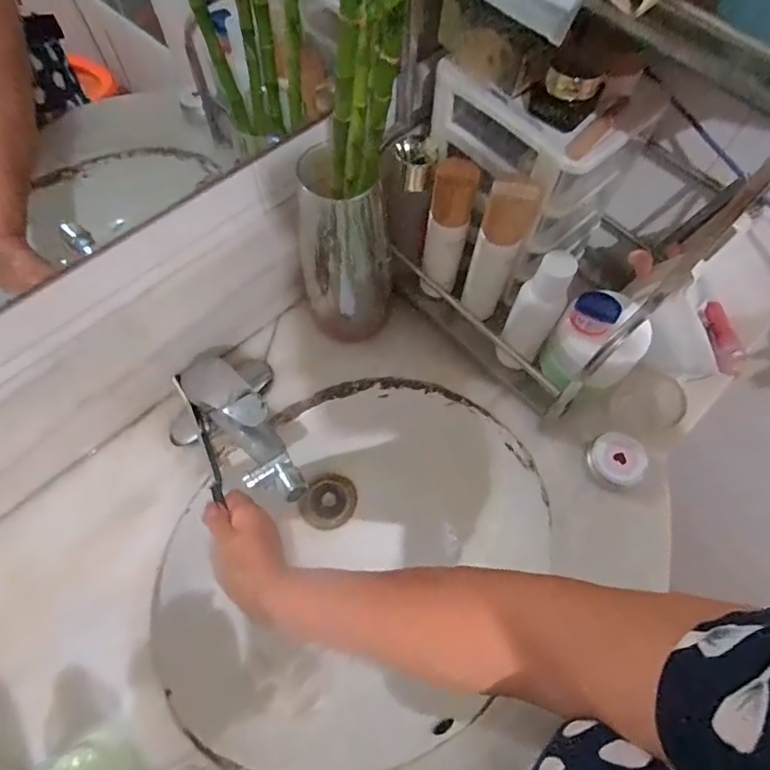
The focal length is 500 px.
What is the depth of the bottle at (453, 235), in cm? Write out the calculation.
Endpoints: (464, 158), (429, 296)
Real size ≈ 14.0 cm
Size in the image = √((464 − 429)² + (296 − 158)²) = 142 px
Depth = focal length × real size ÷ size in the image = 500 × 14.0 ÷ 142 = 49.3 cm
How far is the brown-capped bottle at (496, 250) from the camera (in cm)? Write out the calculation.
Endpoints: (522, 178), (476, 318)
Real size ≈ 13.9 cm
Size in the image = √((522 − 476)² + (318 − 178)²) = 147 px
Depth = focal length × real size ÷ size in the image = 500 × 13.9 ÷ 147 = 47.3 cm
